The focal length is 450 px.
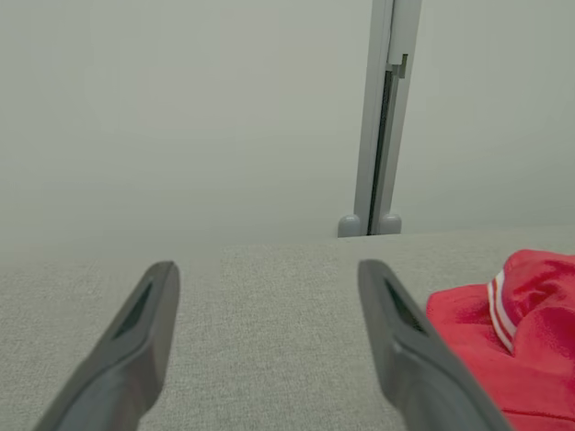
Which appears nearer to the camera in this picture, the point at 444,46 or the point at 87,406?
the point at 87,406

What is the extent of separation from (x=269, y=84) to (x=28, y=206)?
0.42 m

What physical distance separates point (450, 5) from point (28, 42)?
593 mm

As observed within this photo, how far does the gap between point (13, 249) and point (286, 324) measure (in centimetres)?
61.4

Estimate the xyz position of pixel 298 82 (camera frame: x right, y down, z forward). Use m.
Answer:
(0.016, -0.198, 0.688)

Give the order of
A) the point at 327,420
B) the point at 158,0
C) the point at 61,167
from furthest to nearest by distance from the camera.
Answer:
the point at 61,167
the point at 158,0
the point at 327,420

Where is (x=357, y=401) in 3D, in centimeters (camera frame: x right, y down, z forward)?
(4.0, 10.6, 25.3)

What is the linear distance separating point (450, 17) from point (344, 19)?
15.7 centimetres

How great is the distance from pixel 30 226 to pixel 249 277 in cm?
51.1

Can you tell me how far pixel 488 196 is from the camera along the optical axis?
0.81 m

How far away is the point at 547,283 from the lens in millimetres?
263

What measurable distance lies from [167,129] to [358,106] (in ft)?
0.97

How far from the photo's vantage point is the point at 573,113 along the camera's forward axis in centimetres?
76.5

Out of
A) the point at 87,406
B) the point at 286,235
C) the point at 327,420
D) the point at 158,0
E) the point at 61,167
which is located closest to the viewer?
the point at 87,406

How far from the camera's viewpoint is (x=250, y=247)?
1.495 ft

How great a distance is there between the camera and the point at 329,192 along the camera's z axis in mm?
774

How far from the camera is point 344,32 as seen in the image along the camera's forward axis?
0.67 meters

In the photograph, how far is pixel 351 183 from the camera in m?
0.77

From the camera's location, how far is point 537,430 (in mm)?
199

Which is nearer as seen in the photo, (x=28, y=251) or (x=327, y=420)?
(x=327, y=420)

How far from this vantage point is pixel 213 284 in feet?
1.24

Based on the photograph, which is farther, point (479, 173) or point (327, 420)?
point (479, 173)

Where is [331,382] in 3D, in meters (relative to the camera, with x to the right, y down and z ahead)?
(0.026, 0.100, 0.265)
